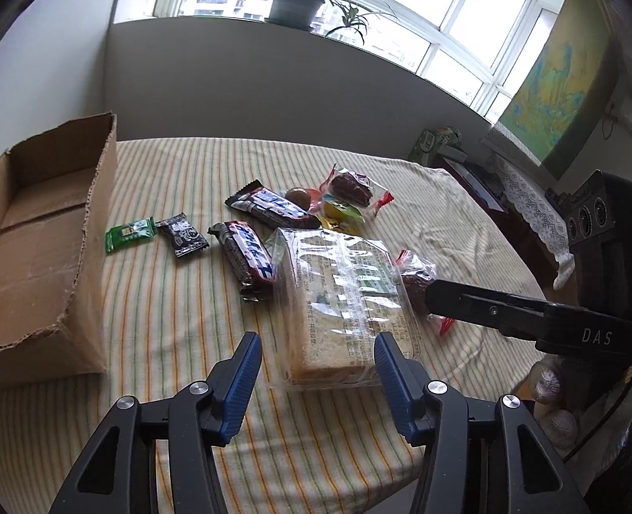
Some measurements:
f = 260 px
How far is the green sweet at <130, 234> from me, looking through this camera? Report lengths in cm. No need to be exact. It's 17 centimeters away.
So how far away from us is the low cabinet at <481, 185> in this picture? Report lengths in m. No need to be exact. Depth: 0.86 meters.
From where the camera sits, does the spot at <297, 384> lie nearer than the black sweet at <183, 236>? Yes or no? yes
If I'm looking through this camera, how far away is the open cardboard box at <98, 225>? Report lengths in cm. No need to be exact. I'd say 13 centimeters.
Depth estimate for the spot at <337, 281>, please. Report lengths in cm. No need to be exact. The camera is 16 centimeters from the spot at <337, 281>.
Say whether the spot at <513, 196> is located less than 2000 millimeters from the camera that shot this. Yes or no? yes
